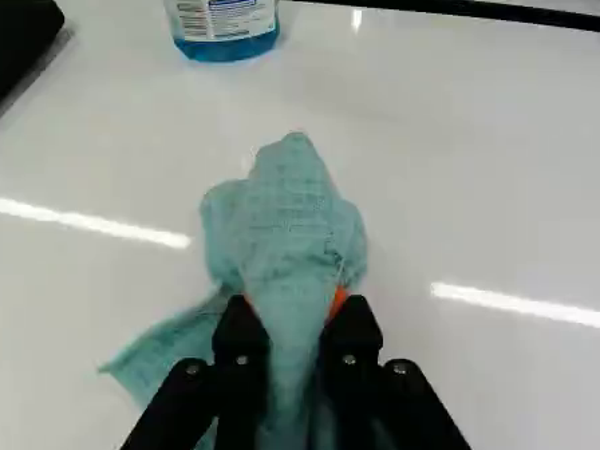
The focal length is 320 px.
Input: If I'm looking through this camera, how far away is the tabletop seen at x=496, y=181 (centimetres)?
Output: 25.9 centimetres.
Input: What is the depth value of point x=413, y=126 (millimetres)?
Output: 290 millimetres.
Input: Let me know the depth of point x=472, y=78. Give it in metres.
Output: 0.326 metres.
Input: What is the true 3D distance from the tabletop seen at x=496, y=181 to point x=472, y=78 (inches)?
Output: 5.2 inches.
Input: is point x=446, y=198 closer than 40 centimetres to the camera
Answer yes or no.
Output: Yes.
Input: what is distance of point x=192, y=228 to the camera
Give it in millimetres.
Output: 233 millimetres.
